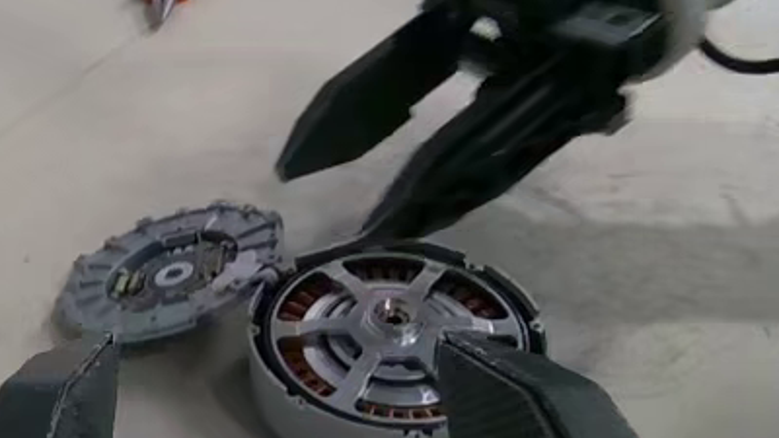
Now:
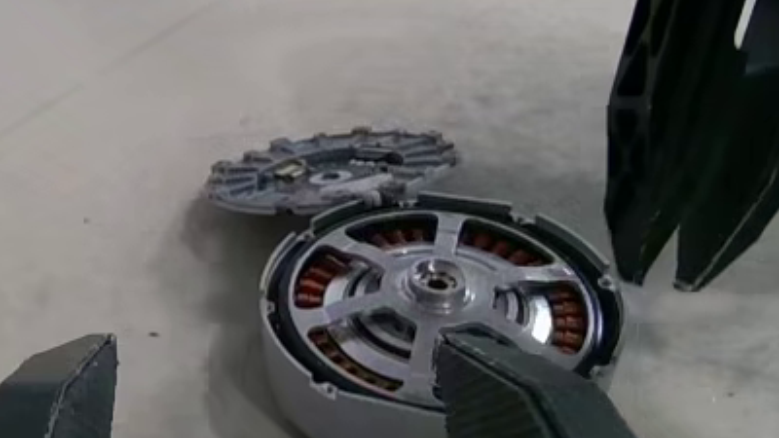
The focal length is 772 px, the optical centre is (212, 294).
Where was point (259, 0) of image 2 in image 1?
[160, 47]
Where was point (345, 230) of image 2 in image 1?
moved
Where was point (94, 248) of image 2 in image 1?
[35, 291]
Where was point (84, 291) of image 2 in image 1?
[32, 332]
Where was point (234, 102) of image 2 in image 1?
[149, 147]
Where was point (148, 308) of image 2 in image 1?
hidden
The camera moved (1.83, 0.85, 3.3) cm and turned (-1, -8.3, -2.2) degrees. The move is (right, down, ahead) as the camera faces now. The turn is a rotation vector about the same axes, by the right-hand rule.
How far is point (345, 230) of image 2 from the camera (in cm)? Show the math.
In image 1: it moved, so can't triangulate
Estimated depth ≈ 23.1 cm
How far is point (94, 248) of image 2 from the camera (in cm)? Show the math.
In image 1: (35, 291)
Lens distortion: small
Corrected for the turn = (35, 291) rotated by (1, 8.3, 2.2) degrees = (150, 273)
Disparity in x = 150 - 94 = 56 px
Pixels from centre = 150 - 212 = -62 px
Depth = (focal length × move right - pixels from centre × move ahead) / disparity = (772 × 1.83 - (-62) × 3.3) / 56 = (1412.76 - (-204.6)) / 56 = 1617.36 / 56 = 28.9 cm
